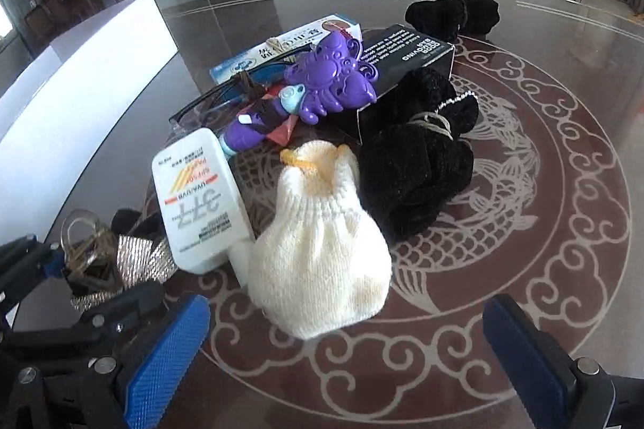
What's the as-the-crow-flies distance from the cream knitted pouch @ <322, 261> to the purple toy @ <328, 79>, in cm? About 11.3 centimetres
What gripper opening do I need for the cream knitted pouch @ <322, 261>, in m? About 0.060 metres
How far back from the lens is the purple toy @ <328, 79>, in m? About 0.192 metres
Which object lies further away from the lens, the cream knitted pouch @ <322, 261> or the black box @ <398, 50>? The black box
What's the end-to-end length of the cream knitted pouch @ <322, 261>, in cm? About 8.6 centimetres
